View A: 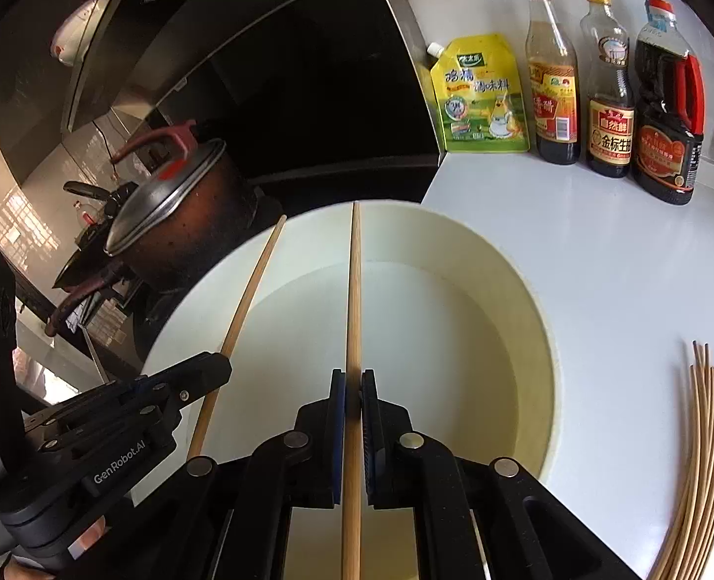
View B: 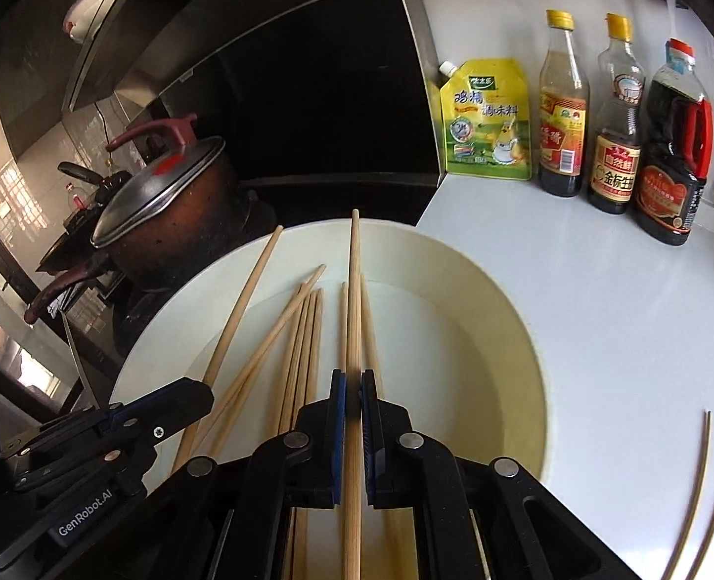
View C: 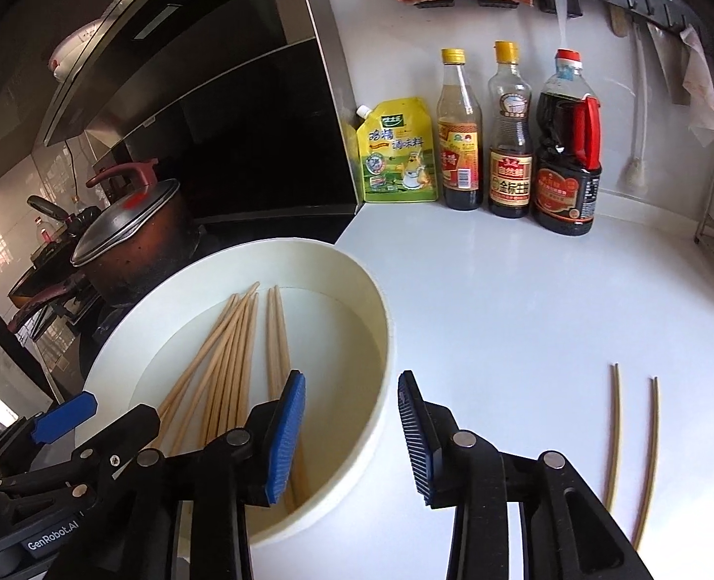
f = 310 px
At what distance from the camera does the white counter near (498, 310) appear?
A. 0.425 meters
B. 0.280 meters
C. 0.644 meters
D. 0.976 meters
B.
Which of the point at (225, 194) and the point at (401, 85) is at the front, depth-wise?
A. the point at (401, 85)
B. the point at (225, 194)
A.
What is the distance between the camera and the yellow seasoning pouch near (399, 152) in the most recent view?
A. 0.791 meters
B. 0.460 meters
B.
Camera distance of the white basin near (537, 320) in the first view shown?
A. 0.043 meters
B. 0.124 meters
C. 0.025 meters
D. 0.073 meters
B.
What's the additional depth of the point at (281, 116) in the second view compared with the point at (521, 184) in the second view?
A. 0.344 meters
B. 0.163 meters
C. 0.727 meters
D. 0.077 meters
D.
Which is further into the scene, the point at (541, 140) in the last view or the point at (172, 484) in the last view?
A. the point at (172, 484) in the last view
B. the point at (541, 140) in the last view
B.
